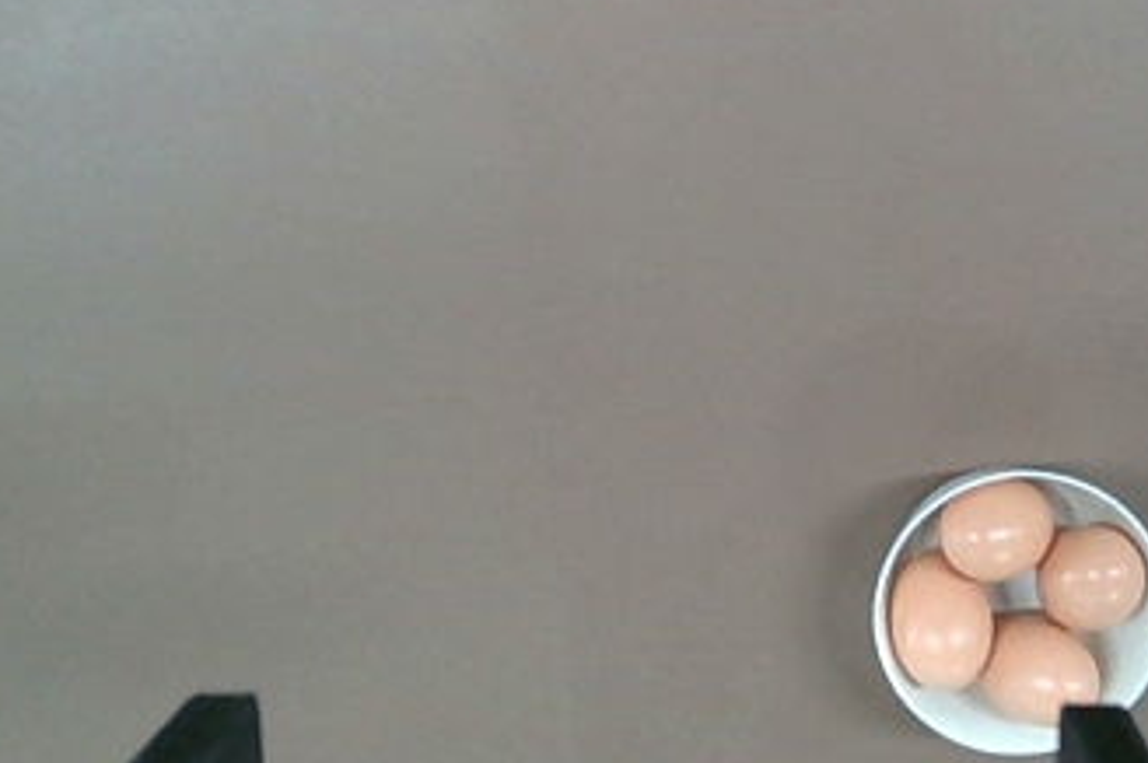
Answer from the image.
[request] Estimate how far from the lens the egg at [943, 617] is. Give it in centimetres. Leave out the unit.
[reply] 54
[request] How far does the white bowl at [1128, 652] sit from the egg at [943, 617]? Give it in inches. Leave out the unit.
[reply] 3
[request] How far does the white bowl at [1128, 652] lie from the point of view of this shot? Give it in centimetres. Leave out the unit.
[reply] 55
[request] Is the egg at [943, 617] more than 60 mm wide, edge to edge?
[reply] No.
